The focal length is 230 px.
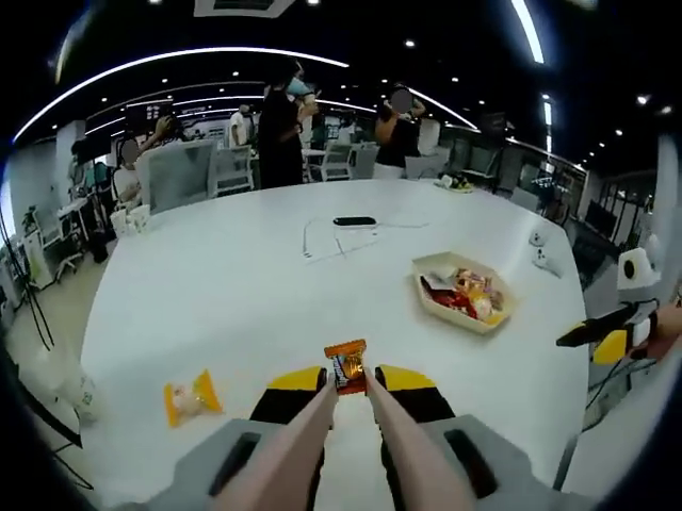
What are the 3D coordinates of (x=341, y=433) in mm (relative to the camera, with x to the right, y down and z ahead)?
(-5, 166, 171)

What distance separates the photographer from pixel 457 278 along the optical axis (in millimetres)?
392

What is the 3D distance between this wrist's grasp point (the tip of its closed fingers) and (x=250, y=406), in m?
0.150

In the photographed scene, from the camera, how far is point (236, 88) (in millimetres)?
3872

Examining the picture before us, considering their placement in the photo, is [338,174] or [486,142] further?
[338,174]

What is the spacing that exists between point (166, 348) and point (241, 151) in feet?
8.682

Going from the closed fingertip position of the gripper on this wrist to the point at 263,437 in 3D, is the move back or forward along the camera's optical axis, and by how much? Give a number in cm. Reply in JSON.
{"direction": "back", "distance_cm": 7.5}

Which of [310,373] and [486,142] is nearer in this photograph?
[310,373]

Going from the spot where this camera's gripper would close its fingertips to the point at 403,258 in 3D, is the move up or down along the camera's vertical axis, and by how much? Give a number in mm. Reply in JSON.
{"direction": "up", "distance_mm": 58}

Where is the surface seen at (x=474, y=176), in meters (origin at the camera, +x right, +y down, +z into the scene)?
(1.239, -0.825, 1.814)

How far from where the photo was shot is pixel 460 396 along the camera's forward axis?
0.671 feet

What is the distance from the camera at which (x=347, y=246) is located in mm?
496

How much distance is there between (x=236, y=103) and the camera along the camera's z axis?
4.126 metres

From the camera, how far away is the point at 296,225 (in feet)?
1.891

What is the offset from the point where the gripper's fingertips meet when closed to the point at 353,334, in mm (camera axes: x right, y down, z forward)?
(11, 46, 161)

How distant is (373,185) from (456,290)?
2.828 ft

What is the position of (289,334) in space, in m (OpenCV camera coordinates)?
(-0.074, 0.095, 0.276)

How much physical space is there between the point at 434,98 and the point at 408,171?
4180 millimetres

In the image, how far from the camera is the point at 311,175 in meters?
3.023

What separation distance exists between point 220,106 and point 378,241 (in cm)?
599.2

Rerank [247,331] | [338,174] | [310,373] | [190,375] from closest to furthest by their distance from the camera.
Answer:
[310,373] → [190,375] → [247,331] → [338,174]

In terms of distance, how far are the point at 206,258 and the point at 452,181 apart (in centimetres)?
149.7

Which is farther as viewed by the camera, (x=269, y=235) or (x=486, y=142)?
(x=486, y=142)

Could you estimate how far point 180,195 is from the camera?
86.6 cm

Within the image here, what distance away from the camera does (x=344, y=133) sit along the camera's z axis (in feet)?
14.885

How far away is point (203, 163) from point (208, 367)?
43.20 inches

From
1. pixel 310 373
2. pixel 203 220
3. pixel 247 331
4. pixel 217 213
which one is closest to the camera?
pixel 310 373
